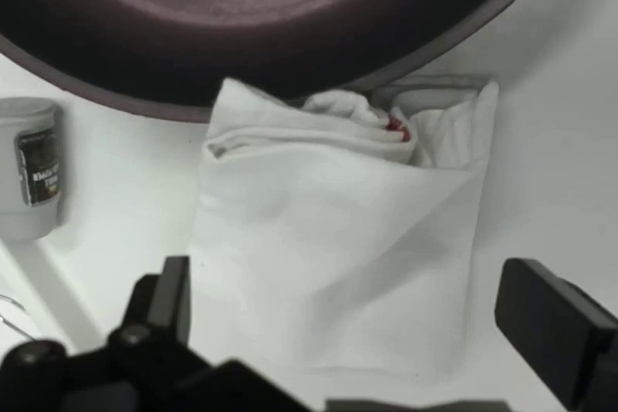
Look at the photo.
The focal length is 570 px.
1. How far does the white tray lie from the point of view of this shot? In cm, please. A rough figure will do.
26 cm
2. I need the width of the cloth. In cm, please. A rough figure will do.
13 cm
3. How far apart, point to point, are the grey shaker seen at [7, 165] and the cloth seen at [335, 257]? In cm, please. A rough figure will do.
17 cm
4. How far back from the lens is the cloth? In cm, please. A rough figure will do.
22 cm
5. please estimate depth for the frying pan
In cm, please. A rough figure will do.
27 cm
